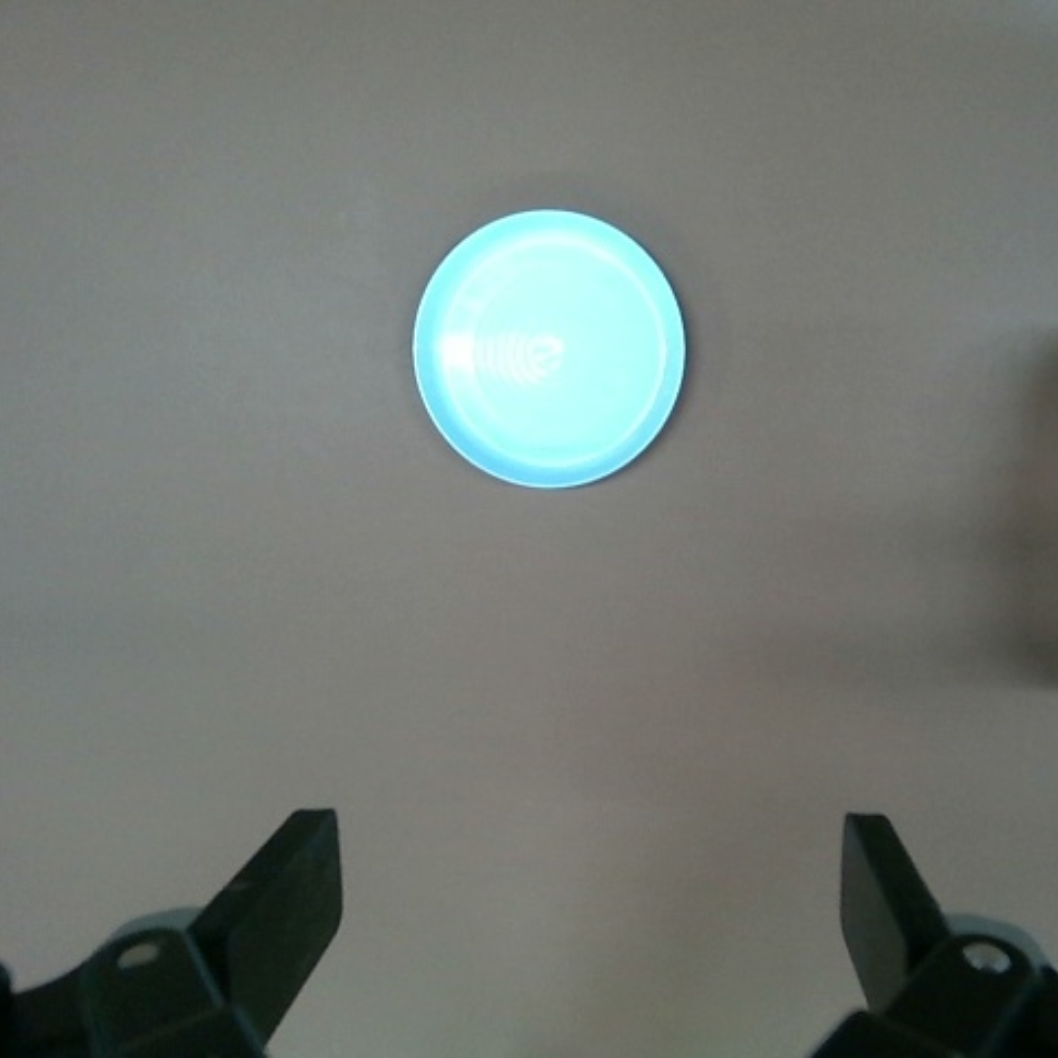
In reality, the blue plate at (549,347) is 0.186 meters wide.
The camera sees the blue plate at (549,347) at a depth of 0.590 meters.
